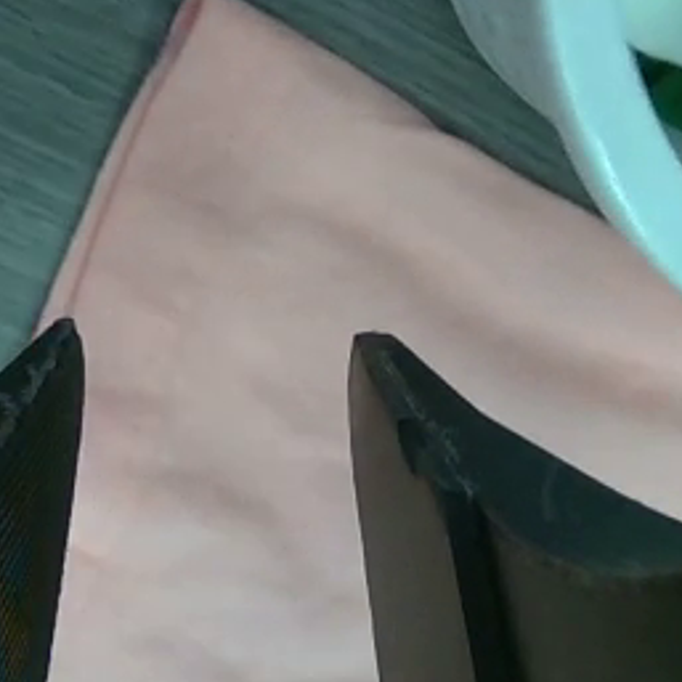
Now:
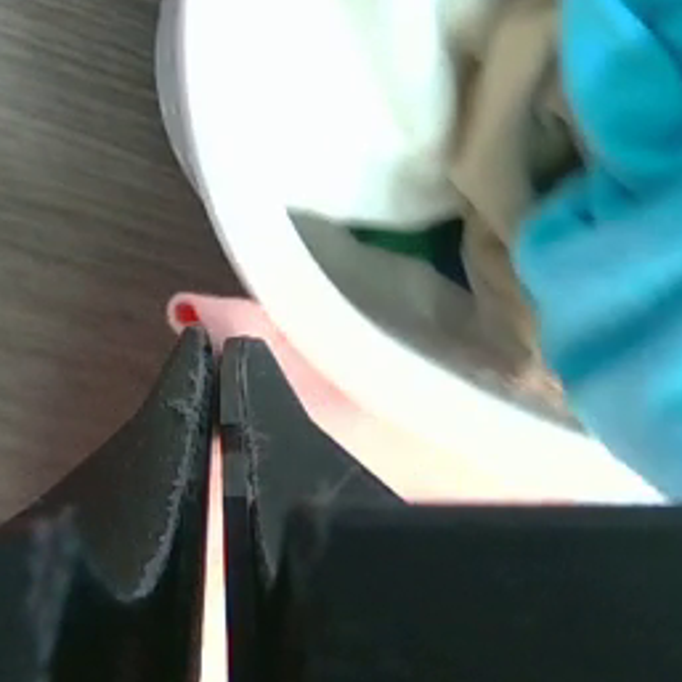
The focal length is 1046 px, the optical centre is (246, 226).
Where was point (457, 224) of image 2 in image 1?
out of view
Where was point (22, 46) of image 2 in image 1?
out of view
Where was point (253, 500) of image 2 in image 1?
on the gripper
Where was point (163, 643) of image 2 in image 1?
on the gripper
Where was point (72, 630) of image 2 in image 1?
on the gripper
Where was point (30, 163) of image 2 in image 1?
out of view
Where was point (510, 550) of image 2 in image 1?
on the gripper
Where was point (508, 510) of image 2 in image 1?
on the gripper
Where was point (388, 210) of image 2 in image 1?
out of view
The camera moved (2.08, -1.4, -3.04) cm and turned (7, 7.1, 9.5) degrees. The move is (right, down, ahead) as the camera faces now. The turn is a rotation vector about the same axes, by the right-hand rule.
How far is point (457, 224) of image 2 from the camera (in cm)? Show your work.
In image 1: out of view, so can't triangulate
Depth ≈ 25.2 cm
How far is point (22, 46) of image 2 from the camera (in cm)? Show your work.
In image 1: out of view, so can't triangulate
Depth ≈ 23.7 cm
